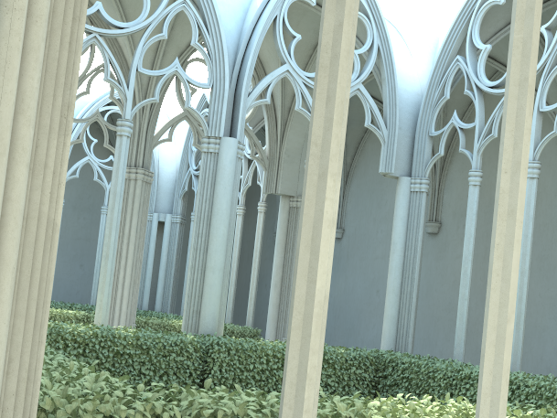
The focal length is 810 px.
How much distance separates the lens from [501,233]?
4725 mm

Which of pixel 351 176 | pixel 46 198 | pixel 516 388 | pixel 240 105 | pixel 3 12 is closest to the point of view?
pixel 3 12

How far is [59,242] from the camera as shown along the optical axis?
29.0 meters

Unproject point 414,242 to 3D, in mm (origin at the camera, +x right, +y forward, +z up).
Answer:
(2449, 14595, -612)

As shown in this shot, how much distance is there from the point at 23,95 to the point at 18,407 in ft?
4.25

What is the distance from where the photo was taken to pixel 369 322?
22852 millimetres

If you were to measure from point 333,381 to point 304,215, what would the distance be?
912 centimetres

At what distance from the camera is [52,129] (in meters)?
3.50

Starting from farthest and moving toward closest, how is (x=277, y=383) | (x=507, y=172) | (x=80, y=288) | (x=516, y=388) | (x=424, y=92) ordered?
(x=80, y=288)
(x=424, y=92)
(x=277, y=383)
(x=516, y=388)
(x=507, y=172)

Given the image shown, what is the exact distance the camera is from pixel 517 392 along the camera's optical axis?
1032 cm

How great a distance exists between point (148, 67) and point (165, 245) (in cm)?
963

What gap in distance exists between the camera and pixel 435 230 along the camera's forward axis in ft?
68.0

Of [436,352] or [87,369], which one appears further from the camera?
[436,352]

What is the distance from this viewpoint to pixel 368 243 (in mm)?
23523

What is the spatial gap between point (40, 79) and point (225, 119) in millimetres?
9944

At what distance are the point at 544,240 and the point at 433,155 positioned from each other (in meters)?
4.38

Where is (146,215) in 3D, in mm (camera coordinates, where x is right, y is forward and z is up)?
(-2819, 17350, -140)

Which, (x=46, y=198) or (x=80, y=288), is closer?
(x=46, y=198)

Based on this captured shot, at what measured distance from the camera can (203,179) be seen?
13007 mm

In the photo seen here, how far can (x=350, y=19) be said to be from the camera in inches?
167

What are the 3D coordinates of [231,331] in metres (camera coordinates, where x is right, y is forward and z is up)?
(-1.09, 18.77, -2.86)

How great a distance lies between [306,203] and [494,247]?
127 cm

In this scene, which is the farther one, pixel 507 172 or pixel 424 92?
pixel 424 92
